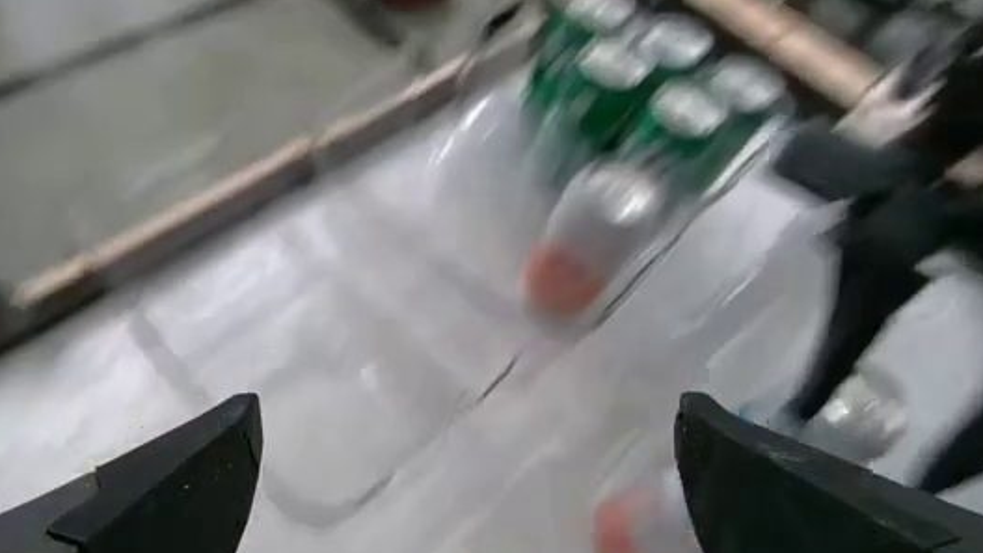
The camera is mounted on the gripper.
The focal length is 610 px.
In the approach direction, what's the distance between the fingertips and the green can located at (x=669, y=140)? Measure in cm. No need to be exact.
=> 38 centimetres
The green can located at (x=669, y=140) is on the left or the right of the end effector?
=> Right
